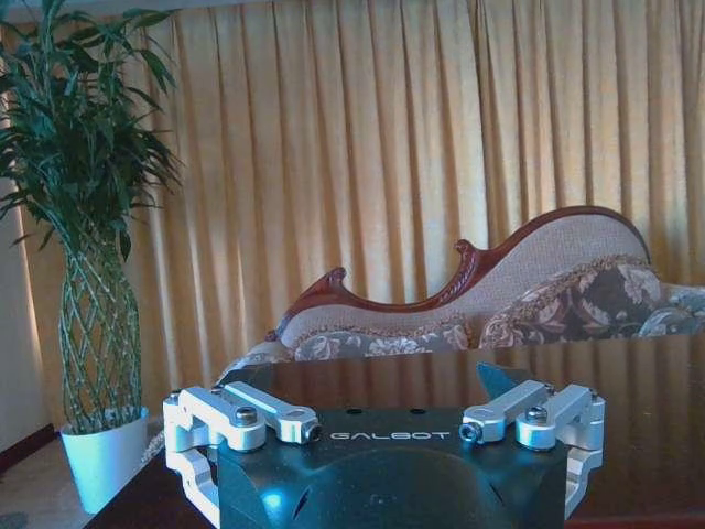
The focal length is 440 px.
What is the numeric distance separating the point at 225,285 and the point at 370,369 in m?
1.94

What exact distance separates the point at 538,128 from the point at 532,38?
49.6 cm

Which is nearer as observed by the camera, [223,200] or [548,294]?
[548,294]

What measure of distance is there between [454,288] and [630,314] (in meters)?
0.67

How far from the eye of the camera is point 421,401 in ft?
1.75

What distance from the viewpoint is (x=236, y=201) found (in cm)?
243.1

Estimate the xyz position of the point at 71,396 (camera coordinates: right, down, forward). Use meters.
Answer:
(-1.176, 0.524, 1.783)

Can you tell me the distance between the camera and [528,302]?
1.67m

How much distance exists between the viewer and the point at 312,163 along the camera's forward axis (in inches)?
94.90

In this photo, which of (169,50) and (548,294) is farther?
(169,50)

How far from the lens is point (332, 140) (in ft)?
7.88

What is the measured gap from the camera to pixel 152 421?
2506 mm

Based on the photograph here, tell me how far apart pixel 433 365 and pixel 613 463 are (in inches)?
12.79

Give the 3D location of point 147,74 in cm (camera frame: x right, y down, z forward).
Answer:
(-114.8, -108.5, 238.4)

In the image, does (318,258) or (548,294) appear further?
(318,258)

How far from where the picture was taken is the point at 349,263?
7.959 ft

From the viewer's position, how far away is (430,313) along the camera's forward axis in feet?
6.12

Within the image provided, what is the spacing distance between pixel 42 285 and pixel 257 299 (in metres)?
1.22

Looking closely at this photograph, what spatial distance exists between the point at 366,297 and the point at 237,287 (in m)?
0.73

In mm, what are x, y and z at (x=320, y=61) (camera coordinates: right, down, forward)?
(-188, -1151, 2378)

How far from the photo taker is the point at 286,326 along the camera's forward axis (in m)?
1.90
